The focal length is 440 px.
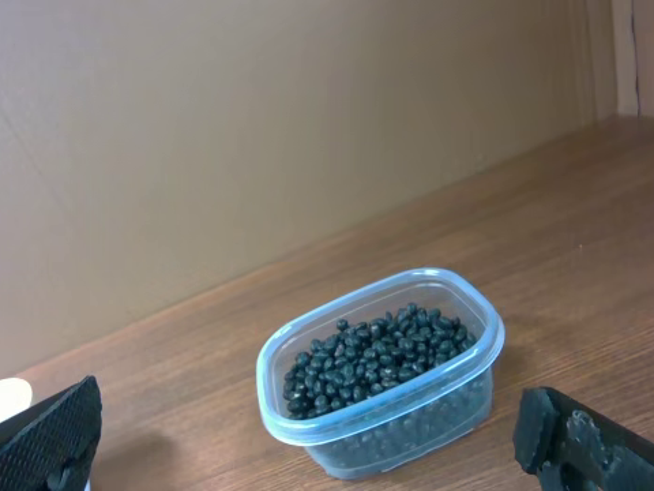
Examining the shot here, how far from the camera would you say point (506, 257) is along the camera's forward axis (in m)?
0.447

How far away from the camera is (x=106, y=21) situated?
1.627 ft

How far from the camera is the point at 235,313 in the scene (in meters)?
0.545

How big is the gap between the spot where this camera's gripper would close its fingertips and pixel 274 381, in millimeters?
220

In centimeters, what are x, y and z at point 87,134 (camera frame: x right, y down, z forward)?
(-29.5, -13.7, 53.4)

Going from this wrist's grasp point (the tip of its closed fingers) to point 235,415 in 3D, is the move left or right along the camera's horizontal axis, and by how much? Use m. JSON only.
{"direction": "left", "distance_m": 0.078}

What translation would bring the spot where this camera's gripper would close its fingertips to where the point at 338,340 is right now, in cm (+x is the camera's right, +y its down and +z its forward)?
(1.1, 3.5, 23.1)

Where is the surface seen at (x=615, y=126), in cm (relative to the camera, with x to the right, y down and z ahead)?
(40.2, -16.7, 62.2)

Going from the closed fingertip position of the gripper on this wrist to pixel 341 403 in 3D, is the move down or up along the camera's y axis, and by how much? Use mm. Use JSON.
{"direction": "down", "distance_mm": 66}

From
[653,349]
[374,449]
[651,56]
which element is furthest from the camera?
[651,56]

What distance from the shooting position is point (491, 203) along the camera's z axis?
553 millimetres

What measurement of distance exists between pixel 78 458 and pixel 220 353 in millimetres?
407

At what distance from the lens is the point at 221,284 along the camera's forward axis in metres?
0.638

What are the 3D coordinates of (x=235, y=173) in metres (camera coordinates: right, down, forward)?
(-0.123, -0.095, 0.585)

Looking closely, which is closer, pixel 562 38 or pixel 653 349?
pixel 653 349

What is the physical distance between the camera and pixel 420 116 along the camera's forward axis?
603mm

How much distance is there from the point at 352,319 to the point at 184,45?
0.393 m

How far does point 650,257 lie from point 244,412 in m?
0.369

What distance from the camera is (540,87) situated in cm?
62.1

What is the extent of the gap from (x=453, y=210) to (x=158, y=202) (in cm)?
38.6

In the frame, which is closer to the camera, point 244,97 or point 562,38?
point 244,97

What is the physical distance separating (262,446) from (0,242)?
463mm

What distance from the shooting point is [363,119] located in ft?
1.937

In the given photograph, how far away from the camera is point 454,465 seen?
27.5cm

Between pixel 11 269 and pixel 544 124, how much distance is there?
30.19 inches

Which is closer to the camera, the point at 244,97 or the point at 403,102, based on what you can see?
the point at 244,97

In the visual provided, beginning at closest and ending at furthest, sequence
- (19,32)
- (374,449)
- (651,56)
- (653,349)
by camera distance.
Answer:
(374,449) → (653,349) → (19,32) → (651,56)
